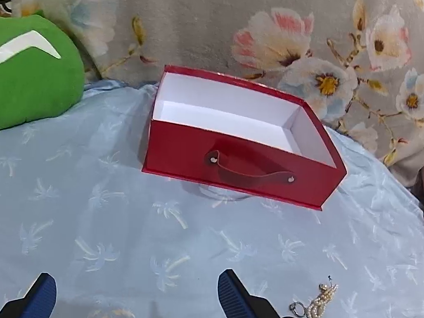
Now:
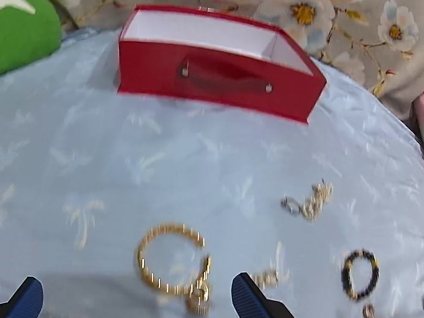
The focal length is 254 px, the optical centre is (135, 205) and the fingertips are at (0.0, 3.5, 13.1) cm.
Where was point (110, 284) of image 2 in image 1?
out of view
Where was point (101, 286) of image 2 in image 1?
out of view
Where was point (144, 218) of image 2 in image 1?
out of view
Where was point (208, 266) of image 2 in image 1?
out of view
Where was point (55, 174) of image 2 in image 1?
[82, 269]
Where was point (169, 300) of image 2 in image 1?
out of view
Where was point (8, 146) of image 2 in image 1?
[30, 225]
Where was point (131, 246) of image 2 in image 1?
out of view
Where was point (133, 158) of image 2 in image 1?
[159, 258]
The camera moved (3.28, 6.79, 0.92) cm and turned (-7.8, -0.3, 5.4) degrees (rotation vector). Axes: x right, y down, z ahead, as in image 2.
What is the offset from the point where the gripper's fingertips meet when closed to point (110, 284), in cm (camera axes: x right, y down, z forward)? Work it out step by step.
In image 1: out of view, so can't triangulate
Depth by eye ≈ 18.2 cm
Right of the camera ≈ -1.8 cm
Down from the camera ≈ 5.9 cm
Offset = (right, down, depth) − fingertips = (-1.8, 5.9, 18.2) − (0.0, 3.5, 13.1) = (-1.8, 2.4, 5.1) cm
Between the fingers? no
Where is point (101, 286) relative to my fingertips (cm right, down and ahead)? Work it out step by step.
In image 1: out of view, so can't triangulate
Depth by eye ≈ 18.1 cm
Right of the camera ≈ -2.5 cm
Down from the camera ≈ 6.1 cm
Offset = (right, down, depth) − fingertips = (-2.5, 6.1, 18.1) − (0.0, 3.5, 13.1) = (-2.5, 2.6, 5.0) cm
Between the fingers? no
